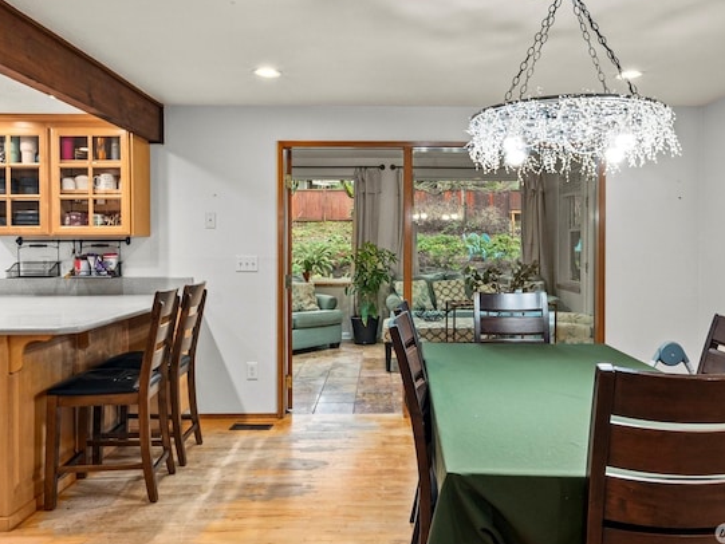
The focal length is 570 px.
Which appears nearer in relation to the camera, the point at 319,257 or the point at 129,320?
the point at 129,320

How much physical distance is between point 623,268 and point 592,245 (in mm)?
278

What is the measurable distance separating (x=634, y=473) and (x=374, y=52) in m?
2.34

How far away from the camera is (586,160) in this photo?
2533 mm

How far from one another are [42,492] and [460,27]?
287cm

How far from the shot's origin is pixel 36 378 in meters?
2.65

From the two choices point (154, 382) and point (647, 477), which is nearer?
point (647, 477)

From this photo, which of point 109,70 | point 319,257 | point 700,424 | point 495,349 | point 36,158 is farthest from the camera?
point 319,257

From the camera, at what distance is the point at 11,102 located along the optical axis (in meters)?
3.62

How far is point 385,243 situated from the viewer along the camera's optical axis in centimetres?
733

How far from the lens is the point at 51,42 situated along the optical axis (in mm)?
2735

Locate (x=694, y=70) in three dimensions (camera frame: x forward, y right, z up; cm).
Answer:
(310, 187, 113)

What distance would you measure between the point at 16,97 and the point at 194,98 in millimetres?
1027

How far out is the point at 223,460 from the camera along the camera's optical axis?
10.7 feet

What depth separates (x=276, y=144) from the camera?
404cm

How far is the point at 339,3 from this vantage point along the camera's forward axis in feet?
7.60

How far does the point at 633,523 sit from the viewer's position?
1.15 m

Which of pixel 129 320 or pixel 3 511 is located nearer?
pixel 3 511

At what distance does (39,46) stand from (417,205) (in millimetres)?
3257

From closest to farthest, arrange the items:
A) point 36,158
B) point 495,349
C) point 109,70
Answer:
1. point 495,349
2. point 109,70
3. point 36,158

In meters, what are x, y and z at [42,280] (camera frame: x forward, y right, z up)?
(4.06, -2.24, -0.06)

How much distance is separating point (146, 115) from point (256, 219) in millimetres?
972

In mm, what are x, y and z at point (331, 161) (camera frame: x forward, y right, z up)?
(6954, -374, 1356)
